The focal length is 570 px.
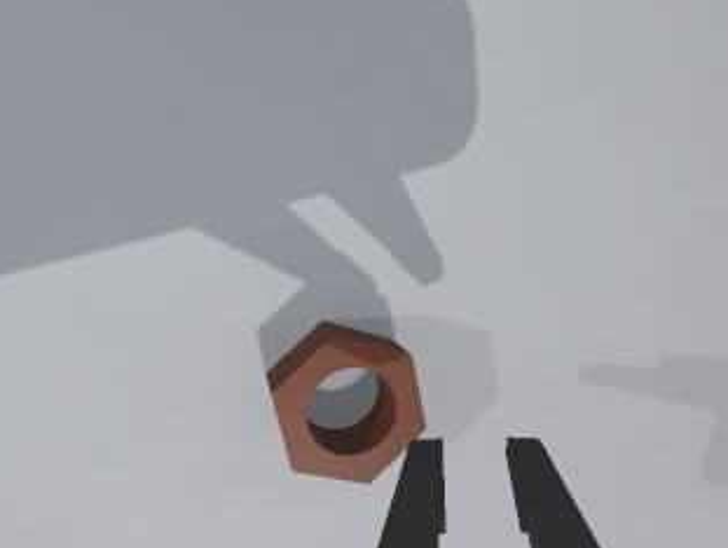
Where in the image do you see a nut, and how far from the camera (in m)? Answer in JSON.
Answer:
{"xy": [361, 439], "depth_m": 0.164}

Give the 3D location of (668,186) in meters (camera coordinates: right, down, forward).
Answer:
(0.105, -0.030, 0.192)

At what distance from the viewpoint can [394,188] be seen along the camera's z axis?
170 mm

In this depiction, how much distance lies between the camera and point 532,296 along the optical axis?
0.184 meters

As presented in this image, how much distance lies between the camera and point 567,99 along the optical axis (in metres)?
0.180

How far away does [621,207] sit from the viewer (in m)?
0.188

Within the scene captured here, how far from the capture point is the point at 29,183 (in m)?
0.150

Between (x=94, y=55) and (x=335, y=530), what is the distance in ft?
0.478

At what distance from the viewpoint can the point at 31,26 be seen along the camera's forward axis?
14.7 cm

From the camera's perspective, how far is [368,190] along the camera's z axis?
16.9cm

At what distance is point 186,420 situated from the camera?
16.4 centimetres

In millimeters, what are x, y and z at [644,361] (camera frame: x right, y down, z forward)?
(103, 32, 198)
